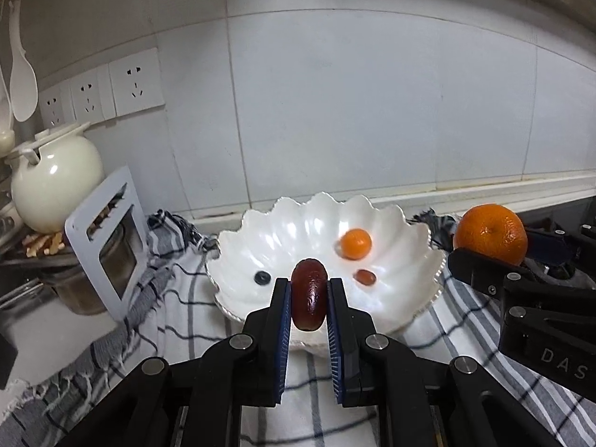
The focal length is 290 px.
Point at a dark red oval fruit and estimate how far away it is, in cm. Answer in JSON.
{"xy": [309, 298], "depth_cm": 11.5}
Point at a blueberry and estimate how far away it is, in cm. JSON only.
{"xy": [262, 278], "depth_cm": 37.0}
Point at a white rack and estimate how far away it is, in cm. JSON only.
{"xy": [91, 275], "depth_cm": 26.2}
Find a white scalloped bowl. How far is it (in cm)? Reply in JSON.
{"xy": [415, 264], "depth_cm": 35.8}
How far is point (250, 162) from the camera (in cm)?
44.2
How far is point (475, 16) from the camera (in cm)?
35.5
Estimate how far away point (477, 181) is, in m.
0.518
